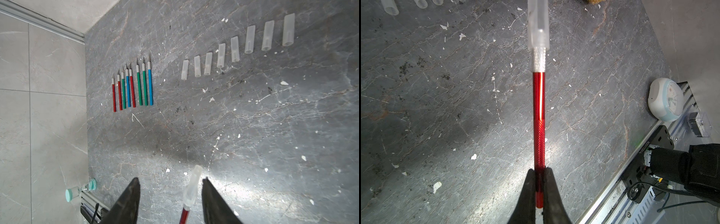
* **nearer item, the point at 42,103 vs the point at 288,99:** the point at 288,99
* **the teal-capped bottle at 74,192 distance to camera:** 47.2 centimetres
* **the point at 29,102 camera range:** 47.7 centimetres
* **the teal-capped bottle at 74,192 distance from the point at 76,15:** 67.0 centimetres
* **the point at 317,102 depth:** 18.7 centimetres
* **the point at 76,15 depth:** 49.7 centimetres
